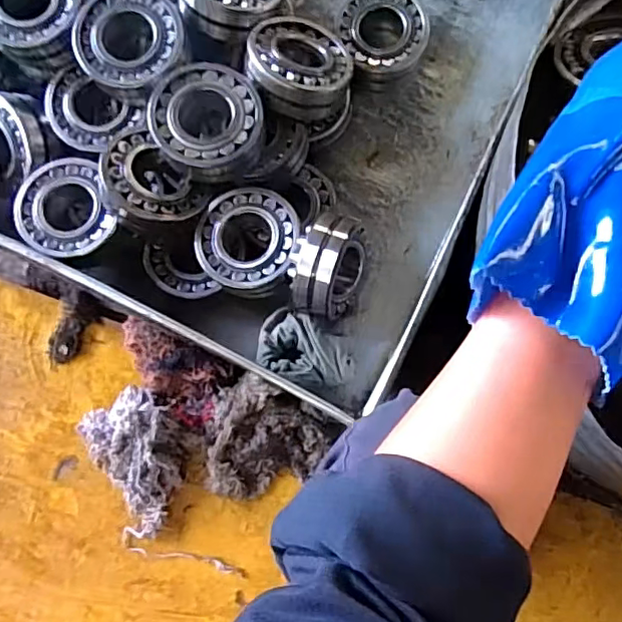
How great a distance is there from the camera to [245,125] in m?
0.608

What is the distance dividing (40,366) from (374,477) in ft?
2.251

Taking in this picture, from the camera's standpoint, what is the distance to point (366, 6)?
69.8 centimetres

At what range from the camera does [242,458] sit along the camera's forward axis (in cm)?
76.0

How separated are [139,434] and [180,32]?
46.5 centimetres

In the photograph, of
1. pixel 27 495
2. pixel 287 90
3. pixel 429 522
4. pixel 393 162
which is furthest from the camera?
pixel 27 495

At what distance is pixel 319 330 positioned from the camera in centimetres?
63.1

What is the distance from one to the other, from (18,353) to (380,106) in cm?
57.9

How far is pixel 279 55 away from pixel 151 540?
2.006ft

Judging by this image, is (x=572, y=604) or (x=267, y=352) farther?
(x=572, y=604)

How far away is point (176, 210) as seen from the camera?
63.4 cm

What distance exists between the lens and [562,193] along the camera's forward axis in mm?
252

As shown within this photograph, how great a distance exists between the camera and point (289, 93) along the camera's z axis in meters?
0.638

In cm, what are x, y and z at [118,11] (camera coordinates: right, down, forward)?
(-19.3, -30.5, 63.2)

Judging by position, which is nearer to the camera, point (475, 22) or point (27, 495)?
point (475, 22)

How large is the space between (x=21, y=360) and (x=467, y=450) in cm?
73.2

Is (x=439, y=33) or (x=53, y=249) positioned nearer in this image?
(x=53, y=249)

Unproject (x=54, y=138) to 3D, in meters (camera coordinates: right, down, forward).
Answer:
(-0.275, -0.186, 0.675)

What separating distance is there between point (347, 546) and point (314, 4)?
0.705 m

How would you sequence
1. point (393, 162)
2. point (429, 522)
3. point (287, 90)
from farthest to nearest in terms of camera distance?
point (393, 162), point (287, 90), point (429, 522)

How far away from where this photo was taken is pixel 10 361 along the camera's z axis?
82.9cm

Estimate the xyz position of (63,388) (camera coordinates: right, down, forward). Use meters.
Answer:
(-0.328, 0.106, 0.821)

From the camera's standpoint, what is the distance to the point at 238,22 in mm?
653
